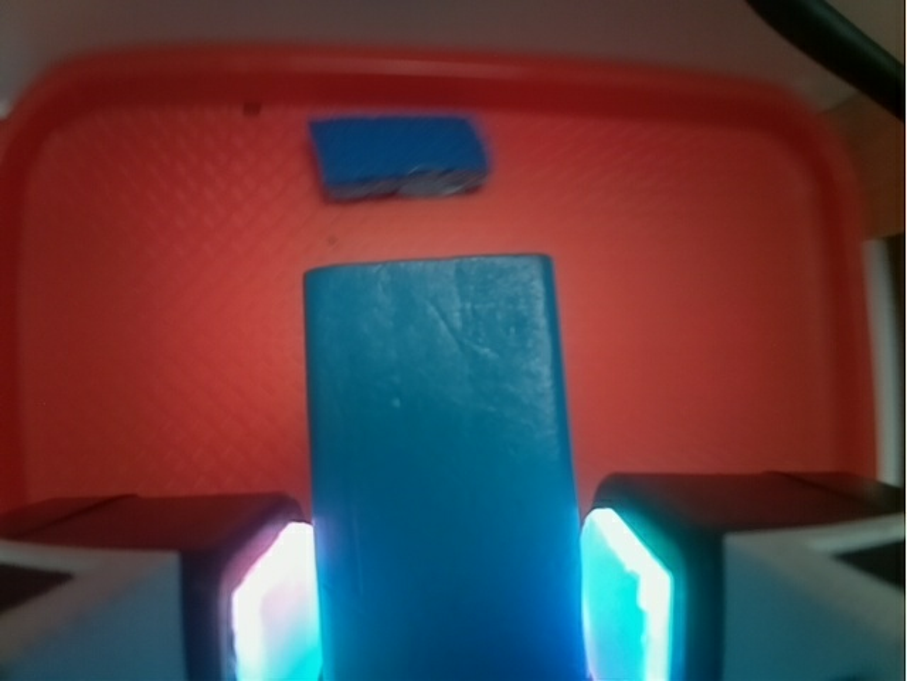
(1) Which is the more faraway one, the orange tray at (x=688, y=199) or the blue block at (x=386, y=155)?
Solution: orange tray
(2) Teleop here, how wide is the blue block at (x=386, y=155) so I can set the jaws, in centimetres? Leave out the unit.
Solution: 2.9
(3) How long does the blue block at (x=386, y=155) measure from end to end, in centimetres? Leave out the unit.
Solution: 6.6
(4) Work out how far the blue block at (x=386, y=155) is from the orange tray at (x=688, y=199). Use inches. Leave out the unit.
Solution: 5.7
